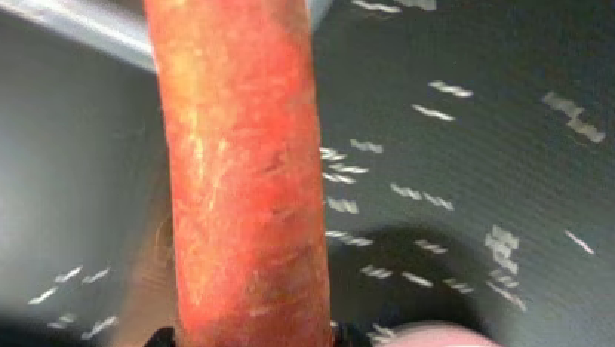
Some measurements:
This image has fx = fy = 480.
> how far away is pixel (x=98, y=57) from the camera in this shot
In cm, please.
22.0
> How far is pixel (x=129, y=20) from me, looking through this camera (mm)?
219
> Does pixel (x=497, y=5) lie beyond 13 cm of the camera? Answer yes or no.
Yes.
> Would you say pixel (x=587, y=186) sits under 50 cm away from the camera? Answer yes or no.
Yes.
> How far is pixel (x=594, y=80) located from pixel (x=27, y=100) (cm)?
27.6
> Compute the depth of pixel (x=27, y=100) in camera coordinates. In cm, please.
22.0
